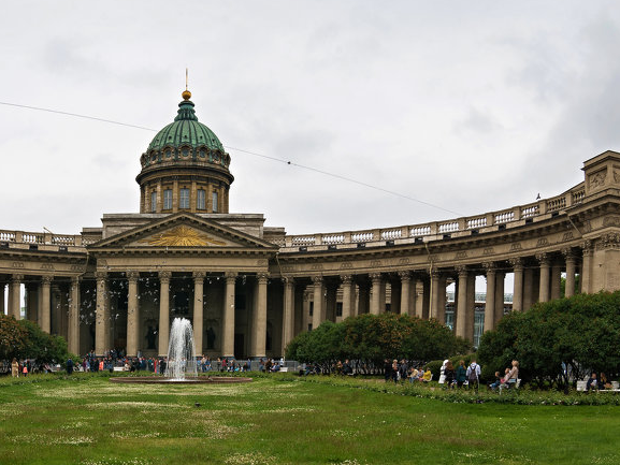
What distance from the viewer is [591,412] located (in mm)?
27900

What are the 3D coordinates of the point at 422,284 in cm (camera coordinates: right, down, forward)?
(929, 434, 7754)

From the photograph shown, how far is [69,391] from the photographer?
38.2 metres

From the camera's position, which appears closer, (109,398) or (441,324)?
(109,398)

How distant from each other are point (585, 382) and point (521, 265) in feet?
98.3

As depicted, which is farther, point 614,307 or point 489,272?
point 489,272

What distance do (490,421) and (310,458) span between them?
30.1ft

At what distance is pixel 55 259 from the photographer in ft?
251

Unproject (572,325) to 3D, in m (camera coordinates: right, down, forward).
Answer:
(10.19, 3.70, 37.30)

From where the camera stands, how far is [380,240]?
77.4 meters

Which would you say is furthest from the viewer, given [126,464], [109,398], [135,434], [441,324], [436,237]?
[436,237]

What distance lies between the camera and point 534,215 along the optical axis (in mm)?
64962

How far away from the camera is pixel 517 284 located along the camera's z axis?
6568 cm

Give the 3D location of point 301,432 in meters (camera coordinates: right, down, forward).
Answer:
(-0.22, 4.85, 21.95)

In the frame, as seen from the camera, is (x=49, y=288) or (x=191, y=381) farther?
(x=49, y=288)

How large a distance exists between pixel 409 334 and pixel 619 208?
13.9m

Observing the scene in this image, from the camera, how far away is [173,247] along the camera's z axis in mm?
75552

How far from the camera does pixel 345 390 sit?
1608 inches

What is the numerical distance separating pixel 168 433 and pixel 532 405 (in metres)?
13.6

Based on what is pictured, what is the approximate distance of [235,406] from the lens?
3049cm

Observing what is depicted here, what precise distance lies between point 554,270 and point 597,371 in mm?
27705

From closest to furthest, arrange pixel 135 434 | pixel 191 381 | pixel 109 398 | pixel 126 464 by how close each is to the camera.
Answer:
pixel 126 464
pixel 135 434
pixel 109 398
pixel 191 381

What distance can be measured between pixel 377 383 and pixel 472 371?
21.0 ft
